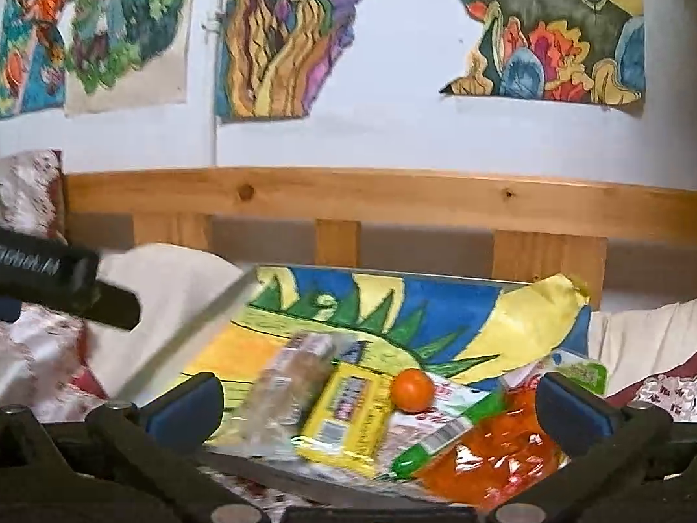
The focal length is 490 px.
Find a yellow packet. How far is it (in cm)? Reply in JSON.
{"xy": [342, 431], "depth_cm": 30.8}
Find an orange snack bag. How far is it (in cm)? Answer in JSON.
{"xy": [505, 452], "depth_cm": 26.2}
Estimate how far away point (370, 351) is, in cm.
43.1
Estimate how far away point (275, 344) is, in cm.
45.8
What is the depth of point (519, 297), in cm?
44.0
